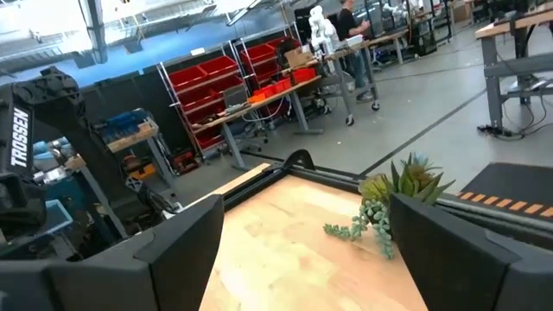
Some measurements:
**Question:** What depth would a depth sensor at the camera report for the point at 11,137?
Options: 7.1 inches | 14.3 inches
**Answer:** 14.3 inches

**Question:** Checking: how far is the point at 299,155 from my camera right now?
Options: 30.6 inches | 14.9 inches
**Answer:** 30.6 inches

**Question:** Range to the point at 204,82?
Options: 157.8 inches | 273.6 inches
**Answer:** 157.8 inches

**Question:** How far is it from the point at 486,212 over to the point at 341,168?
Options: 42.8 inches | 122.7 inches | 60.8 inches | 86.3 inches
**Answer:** 86.3 inches

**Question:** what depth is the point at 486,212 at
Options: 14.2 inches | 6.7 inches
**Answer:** 14.2 inches

